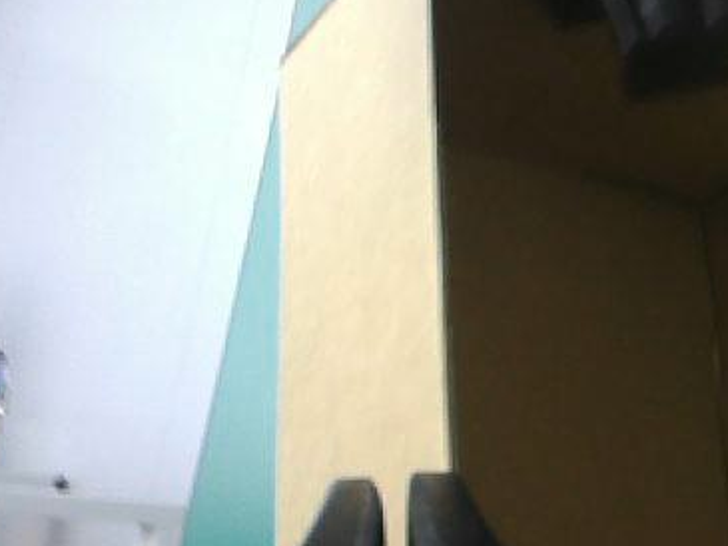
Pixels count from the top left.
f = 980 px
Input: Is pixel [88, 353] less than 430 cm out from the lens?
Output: yes
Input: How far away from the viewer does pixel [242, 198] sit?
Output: about 240.1 cm
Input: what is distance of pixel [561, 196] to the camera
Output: about 32.5 cm
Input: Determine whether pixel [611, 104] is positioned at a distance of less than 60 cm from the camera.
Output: yes
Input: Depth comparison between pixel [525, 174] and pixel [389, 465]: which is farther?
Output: pixel [525, 174]
